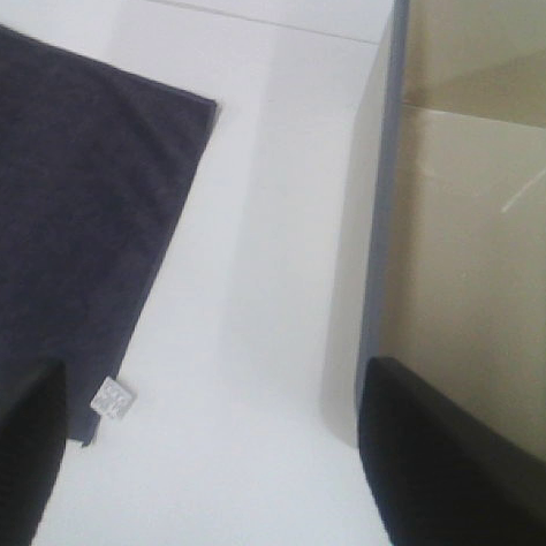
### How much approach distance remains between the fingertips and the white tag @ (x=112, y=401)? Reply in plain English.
The approach depth from the fingertips to the white tag @ (x=112, y=401) is about 11.8 inches.

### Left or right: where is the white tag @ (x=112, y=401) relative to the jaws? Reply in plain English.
From the hand's current position, the white tag @ (x=112, y=401) is to the left.

